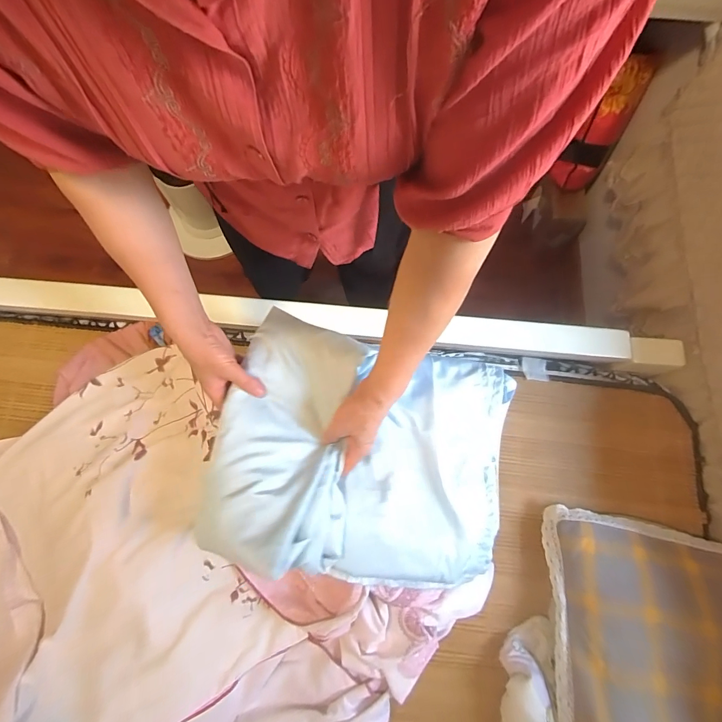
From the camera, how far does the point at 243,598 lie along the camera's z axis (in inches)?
22.66

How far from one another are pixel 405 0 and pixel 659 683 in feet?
2.62

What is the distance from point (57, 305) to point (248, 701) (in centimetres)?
76.2

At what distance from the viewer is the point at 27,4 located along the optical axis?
19.3cm

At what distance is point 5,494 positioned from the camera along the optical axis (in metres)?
0.63

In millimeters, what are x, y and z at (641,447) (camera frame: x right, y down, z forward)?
(513, 159, 694)

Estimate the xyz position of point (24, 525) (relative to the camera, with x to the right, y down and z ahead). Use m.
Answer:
(-0.546, 0.267, 0.616)

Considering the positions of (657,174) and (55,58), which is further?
(657,174)

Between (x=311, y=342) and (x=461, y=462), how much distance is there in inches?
10.31

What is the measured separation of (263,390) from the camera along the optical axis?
1.653 ft

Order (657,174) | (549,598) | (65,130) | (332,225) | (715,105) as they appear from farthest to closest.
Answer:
(657,174), (715,105), (549,598), (332,225), (65,130)

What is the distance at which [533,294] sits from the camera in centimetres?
128.5

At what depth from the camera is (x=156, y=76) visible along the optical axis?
0.22 m

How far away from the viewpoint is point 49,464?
2.066 feet

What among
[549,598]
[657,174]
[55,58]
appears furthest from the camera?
[657,174]

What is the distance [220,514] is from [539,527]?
52.7cm

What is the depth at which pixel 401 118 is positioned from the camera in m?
0.24

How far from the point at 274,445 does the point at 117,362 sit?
40.8 cm

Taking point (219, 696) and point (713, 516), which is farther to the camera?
point (713, 516)

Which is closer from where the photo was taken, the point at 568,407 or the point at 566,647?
the point at 566,647

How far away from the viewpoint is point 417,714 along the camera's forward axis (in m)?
0.60

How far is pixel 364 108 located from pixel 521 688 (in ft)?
2.46

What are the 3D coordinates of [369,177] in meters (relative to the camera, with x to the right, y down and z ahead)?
(0.007, -0.142, 0.293)
